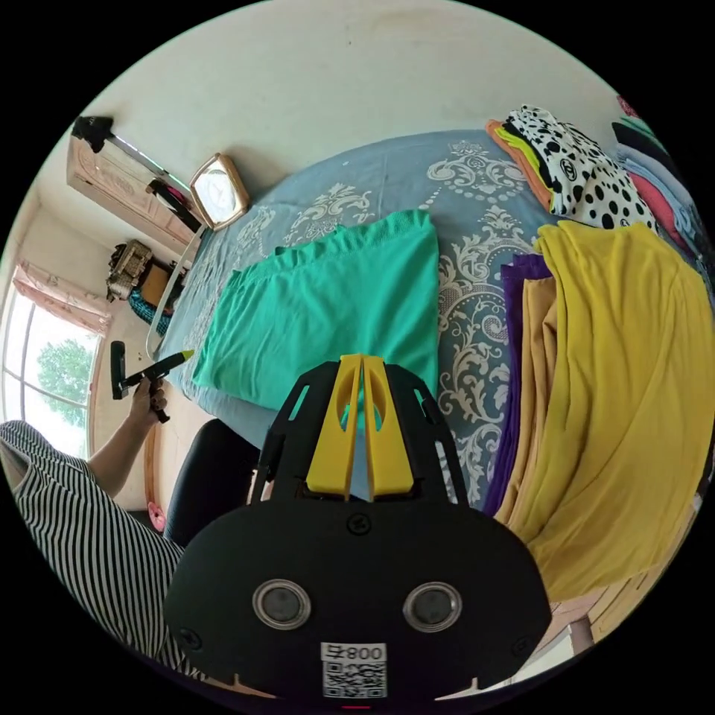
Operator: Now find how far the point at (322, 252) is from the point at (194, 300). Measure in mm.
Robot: Roughly 807 millimetres
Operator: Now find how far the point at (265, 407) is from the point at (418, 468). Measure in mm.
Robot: Roughly 368 millimetres
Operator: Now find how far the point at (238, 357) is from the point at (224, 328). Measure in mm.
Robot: Roughly 151 millimetres
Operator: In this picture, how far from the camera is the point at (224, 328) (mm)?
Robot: Roughly 514 millimetres
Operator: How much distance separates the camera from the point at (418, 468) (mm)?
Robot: Roughly 64 millimetres
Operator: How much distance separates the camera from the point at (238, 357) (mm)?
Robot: Roughly 439 millimetres
